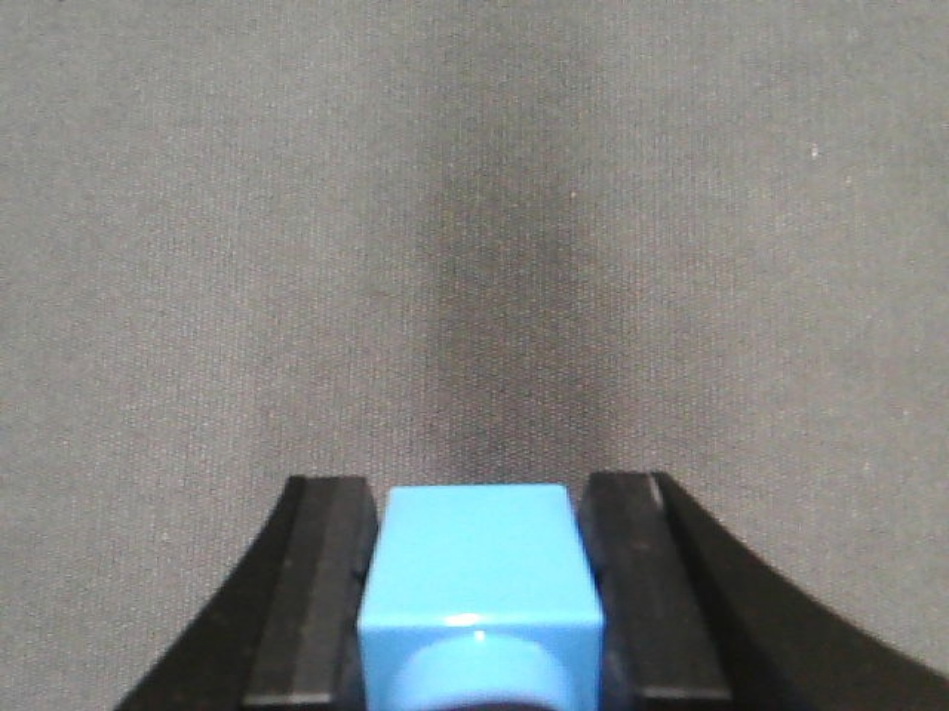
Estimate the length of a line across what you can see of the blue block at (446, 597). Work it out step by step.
Real size ≈ 2.7 cm
Edges: (362, 597), (599, 597)
Size in pixels = 599 − 362 = 237 px
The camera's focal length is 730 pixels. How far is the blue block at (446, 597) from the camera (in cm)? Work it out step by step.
Depth = focal length × real size / size in pixels = 730 × 2.7 / 237 = 8.3 cm
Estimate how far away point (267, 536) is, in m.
0.09
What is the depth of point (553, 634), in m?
0.08
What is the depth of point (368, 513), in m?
0.10
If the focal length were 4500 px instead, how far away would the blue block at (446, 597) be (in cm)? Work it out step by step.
Depth = focal length × real size / size in pixels = 4500 × 2.7 / 237 = 51.3 cm
